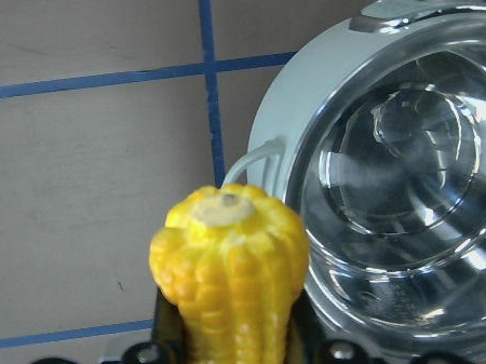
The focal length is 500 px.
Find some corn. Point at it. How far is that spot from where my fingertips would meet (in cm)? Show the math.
Where the fingertips would meet: pixel (228, 310), depth ~ 16.0 cm
Corn: pixel (228, 258), depth ~ 12.6 cm
Ahead = object depth - fingertip depth = 12.6 - 16.0 = -3.4 cm
Right of the fingertips ~ -0.3 cm
Down from the fingertips ~ -2.6 cm
Straight-line distance = sqrt(ahead**2 + right**2 + down**2) = sqrt((-3.4)**2 + (-0.3)**2 + (-2.6)**2) = 4.3 cm
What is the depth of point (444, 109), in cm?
39.5
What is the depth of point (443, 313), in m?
0.374
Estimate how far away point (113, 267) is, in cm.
46.3
